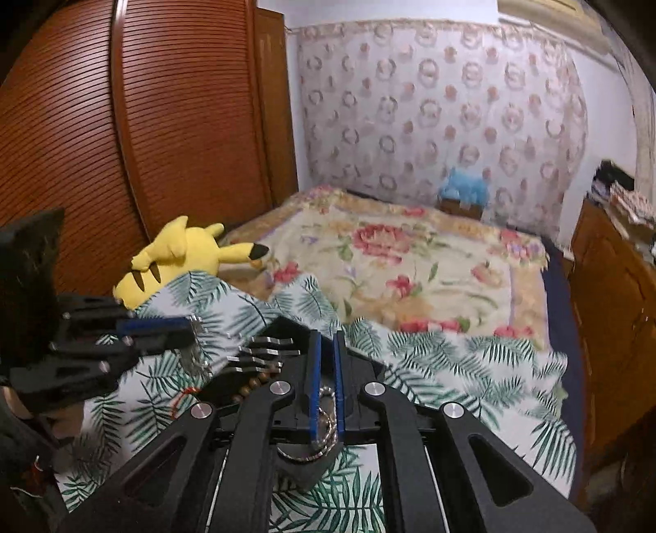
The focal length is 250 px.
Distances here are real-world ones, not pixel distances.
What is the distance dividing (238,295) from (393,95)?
1858 millimetres

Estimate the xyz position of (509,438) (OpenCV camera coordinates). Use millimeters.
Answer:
(189, 167, 169)

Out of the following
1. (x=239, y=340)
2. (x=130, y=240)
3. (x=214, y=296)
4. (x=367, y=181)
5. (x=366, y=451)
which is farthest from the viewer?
(x=367, y=181)

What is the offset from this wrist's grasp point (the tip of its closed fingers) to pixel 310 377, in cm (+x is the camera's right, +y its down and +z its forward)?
(-0.7, 0.0, -4.4)

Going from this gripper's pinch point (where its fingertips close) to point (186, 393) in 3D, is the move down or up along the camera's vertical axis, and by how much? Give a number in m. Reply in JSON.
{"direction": "down", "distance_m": 0.105}

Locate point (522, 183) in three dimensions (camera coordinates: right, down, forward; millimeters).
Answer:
(1389, -657, 1304)

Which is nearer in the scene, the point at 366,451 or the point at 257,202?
the point at 366,451

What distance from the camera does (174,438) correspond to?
0.052 metres

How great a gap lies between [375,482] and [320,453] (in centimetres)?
5.9

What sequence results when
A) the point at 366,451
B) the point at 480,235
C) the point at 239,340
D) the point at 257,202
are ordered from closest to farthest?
the point at 366,451 → the point at 239,340 → the point at 480,235 → the point at 257,202

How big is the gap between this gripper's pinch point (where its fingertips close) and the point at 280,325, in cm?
14.5

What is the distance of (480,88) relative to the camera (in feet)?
3.662

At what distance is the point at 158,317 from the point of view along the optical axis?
155mm

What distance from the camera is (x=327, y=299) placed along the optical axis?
697 mm

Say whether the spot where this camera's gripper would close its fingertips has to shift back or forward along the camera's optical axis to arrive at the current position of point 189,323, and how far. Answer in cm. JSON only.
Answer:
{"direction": "forward", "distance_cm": 3.0}

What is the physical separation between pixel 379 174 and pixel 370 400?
2078 mm

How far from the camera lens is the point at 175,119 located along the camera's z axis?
728mm

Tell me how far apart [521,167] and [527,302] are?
122.8cm

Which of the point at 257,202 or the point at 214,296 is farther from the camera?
the point at 257,202

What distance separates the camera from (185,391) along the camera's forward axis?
0.250 m

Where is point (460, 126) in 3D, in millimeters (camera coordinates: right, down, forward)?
(944, -1058, 1376)

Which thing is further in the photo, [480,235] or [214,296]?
[480,235]

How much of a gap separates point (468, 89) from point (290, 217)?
1524mm

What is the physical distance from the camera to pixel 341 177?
6.905 feet

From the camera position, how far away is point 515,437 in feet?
0.547

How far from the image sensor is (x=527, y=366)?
39.3 centimetres

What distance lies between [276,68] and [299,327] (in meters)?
2.230
